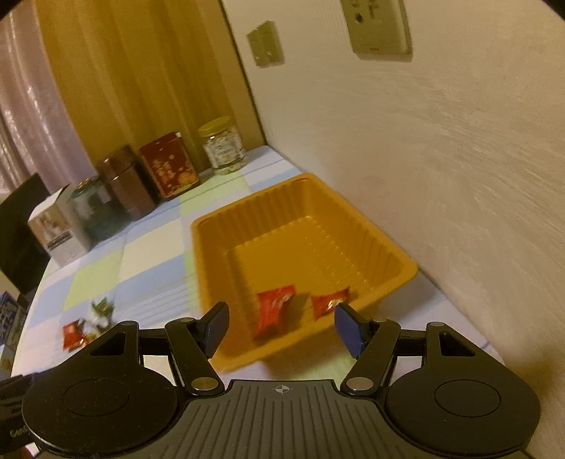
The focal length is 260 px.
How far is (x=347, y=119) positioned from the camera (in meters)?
0.316

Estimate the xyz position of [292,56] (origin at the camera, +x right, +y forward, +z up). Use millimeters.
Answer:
(18, 351, 306)

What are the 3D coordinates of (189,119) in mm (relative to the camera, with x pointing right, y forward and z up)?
(-258, 653, 351)

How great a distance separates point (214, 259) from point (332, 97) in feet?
0.935

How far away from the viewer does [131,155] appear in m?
0.582

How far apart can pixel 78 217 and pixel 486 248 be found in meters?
0.863

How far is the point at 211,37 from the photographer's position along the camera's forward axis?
53.6 cm

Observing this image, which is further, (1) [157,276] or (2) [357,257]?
(1) [157,276]

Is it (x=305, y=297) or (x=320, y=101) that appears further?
(x=320, y=101)

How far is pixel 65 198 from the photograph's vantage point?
1.783 feet

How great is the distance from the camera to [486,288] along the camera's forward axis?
7.81 inches

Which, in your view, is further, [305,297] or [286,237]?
[286,237]

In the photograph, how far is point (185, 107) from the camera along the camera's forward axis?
24.72 inches

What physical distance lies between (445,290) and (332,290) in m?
0.143

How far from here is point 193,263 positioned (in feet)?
1.453

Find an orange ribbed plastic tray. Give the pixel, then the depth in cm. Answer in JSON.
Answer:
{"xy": [219, 226], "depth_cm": 41.8}

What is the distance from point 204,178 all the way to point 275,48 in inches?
16.69

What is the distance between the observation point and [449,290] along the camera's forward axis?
10.22 inches
